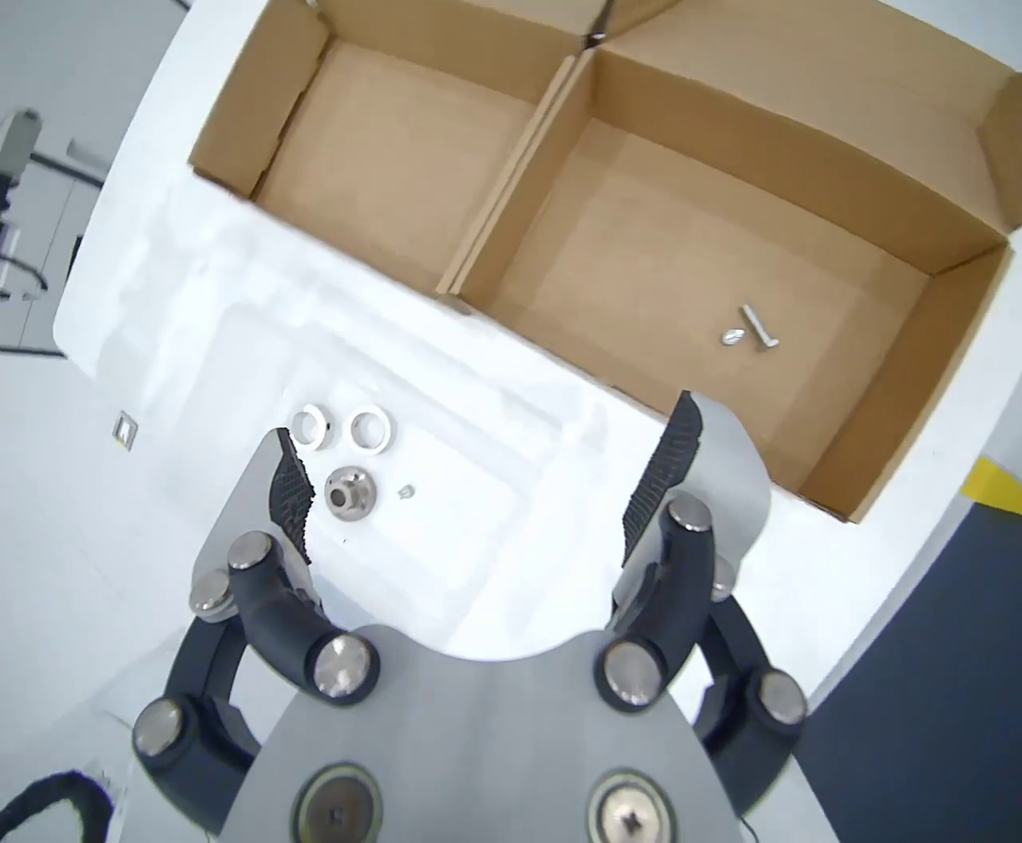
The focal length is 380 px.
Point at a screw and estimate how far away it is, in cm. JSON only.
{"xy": [768, 341], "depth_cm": 28.6}
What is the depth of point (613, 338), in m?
0.329
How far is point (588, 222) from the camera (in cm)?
33.2
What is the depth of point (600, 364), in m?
0.331
